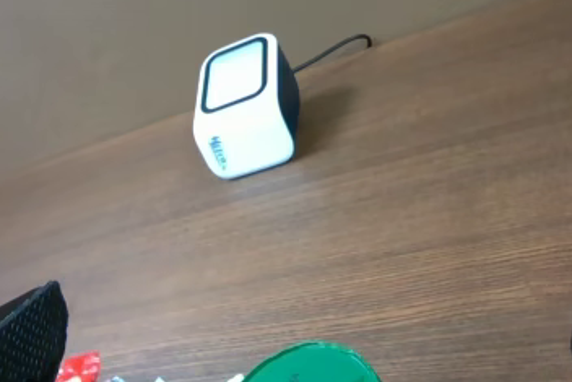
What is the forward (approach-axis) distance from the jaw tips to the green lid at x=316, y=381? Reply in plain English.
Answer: The along-axis distance from the fingertips to the green lid at x=316, y=381 works out to 6.0 cm.
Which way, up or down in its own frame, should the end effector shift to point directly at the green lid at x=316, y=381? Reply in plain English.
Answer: For pointing at the green lid at x=316, y=381, the required vertical shift in the gripper's own frame is down.
